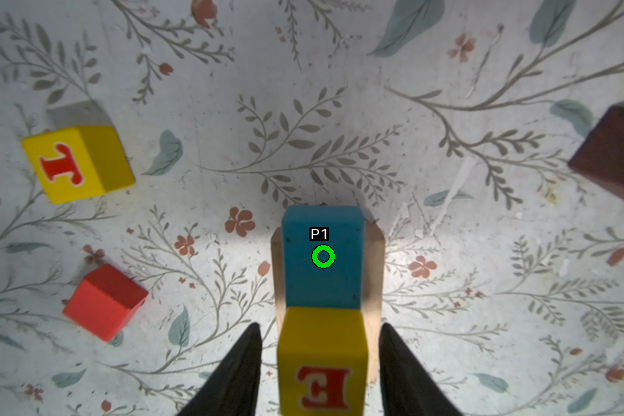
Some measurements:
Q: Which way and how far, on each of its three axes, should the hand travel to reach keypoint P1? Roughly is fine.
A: right: 0.00 meters, up: 0.03 meters, forward: 0.01 meters
